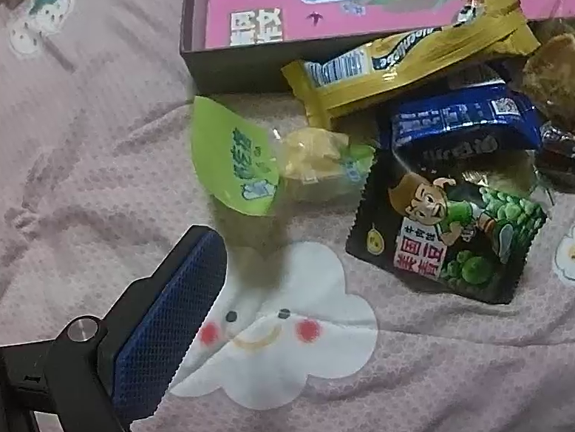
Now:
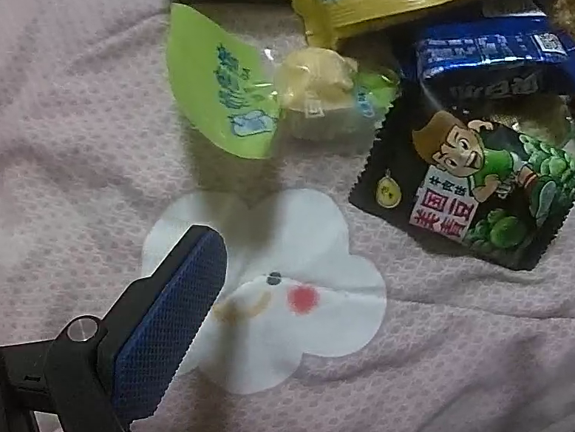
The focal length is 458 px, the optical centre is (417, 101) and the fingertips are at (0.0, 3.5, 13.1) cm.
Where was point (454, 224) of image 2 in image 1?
[428, 265]
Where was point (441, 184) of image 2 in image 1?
[414, 232]
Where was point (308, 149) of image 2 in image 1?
[310, 209]
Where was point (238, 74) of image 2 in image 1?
[251, 151]
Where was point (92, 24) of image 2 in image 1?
[131, 114]
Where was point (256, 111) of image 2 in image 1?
[262, 180]
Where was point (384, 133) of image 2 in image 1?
[367, 193]
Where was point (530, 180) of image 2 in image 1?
[489, 225]
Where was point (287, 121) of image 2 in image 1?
[287, 187]
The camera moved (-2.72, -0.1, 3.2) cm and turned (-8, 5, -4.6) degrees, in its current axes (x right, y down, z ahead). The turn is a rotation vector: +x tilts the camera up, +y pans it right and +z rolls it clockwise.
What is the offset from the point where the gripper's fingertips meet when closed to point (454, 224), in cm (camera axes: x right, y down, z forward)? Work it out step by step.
Same point in image 1: (428, 265)
Lens distortion: small
Without the rotation = (428, 265) rotated by (8, -5, 4.6) degrees = (378, 195)
Shift in x = 378 - 454 = -76 px
Pixels from centre = 378 - 417 = -39 px
Depth = (focal length · move right - pixels from centre · move ahead) / shift = (458 · (-2.72) - (-39) · 3.2) / (-76) = (-1245.76 - (-124.8)) / (-76) = -1120.96 / (-76) = 14.7 cm
Right of the camera ≈ 1.2 cm
Down from the camera ≈ 4.1 cm
From the fingertips = (right, down, depth) - fingertips = (1.2, 4.1, 14.7) - (0.0, 3.5, 13.1) = (1.2, 0.6, 1.6) cm
Between the fingers? maybe
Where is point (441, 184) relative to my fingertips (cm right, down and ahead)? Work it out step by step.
Same point in image 1: (414, 232)
Lens distortion: small
Without the rotation = (414, 232) rotated by (8, -5, 4.6) degrees = (367, 163)
Shift in x = 367 - 441 = -74 px
Pixels from centre = 367 - 417 = -50 px
Depth = (focal length · move right - pixels from centre · move ahead) / shift = (458 · (-2.72) - (-50) · 3.2) / (-74) = (-1245.76 - (-160)) / (-74) = -1085.76 / (-74) = 14.7 cm
Right of the camera = (x - centre x) · depth / focal length = (441 - 417) · 14.7 / 458 = 0.8 cm
Down from the camera = (y - centre y) · depth / focal length = (184 - 101) · 14.7 / 458 = 2.7 cm
From the fingertips = (right, down, depth) - fingertips = (0.8, 2.7, 14.7) - (0.0, 3.5, 13.1) = (0.8, -0.8, 1.6) cm
Between the fingers? no
